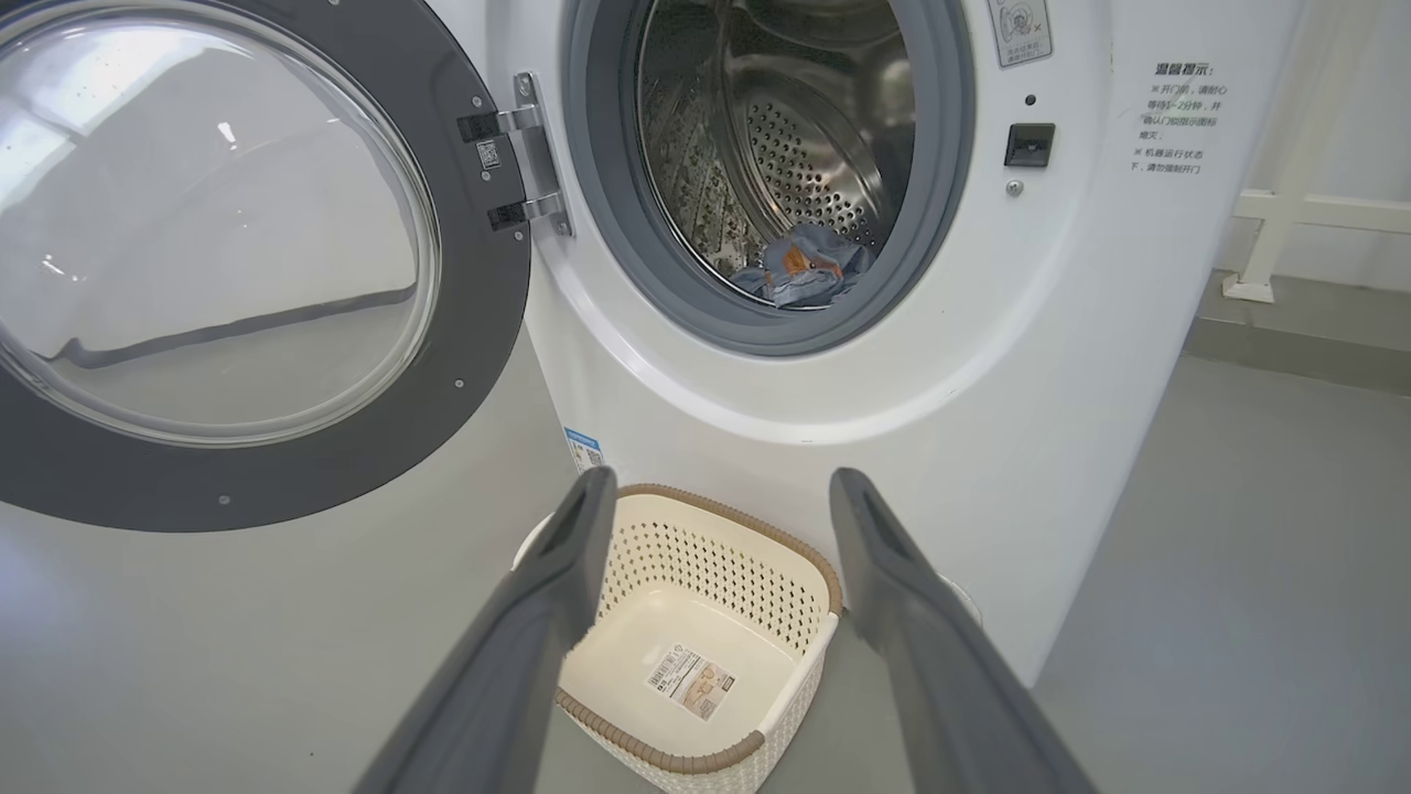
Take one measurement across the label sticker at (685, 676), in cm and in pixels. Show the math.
Physical size ≈ 7.1 cm
Edge pixels: (660, 661), (722, 700)
Size in the image = √((722 - 660)² + (700 - 661)²) = 73 px
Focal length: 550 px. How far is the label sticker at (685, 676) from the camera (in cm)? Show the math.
Depth = focal length × physical size / size in the image = 550 × 7.1 / 73 = 53.5 cm
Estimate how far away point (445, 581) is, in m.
0.68
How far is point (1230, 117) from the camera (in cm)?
21.4
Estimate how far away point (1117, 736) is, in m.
0.44
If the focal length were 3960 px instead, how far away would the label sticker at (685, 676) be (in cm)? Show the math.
Depth = focal length × physical size / size in the image = 3960 × 7.1 / 73 = 385.2 cm
